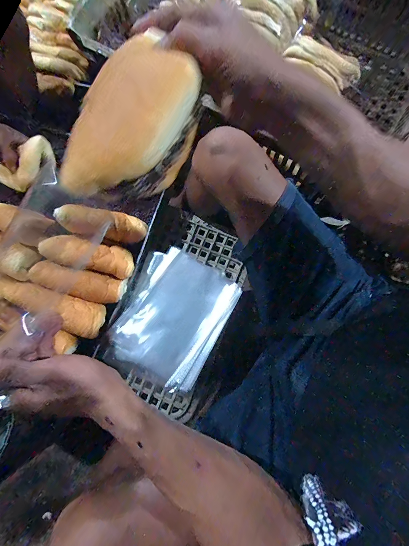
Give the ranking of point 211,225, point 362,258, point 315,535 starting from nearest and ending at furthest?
point 315,535
point 362,258
point 211,225

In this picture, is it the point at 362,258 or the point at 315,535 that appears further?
the point at 362,258

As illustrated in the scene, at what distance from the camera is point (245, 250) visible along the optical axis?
0.443 m

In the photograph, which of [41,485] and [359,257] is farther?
[41,485]

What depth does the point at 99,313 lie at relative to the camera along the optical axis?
454 mm

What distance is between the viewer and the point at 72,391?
22.6cm

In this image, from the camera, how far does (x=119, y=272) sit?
1.483ft

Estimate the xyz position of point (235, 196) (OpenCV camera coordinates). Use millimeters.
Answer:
(47, -115, 391)

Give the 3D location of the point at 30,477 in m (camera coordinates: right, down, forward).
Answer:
(-0.265, 0.313, 0.398)

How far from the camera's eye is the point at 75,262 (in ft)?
1.458

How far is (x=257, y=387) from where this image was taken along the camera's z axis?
401mm

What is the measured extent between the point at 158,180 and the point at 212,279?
0.998 ft

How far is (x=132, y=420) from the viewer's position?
0.793 ft

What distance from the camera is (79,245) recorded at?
1.461 feet

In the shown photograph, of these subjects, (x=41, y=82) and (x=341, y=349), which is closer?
(x=341, y=349)

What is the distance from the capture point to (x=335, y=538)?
0.195 m

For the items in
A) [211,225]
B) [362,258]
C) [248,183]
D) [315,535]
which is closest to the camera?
[315,535]

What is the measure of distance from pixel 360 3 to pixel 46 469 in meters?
1.036

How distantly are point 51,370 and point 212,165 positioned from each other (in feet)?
1.022

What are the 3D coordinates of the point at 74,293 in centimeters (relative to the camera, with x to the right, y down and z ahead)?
(-22.2, 3.5, 44.7)

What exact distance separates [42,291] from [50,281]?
0.82 inches

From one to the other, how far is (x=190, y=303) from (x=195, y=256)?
0.355ft

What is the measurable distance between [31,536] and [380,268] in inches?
21.82
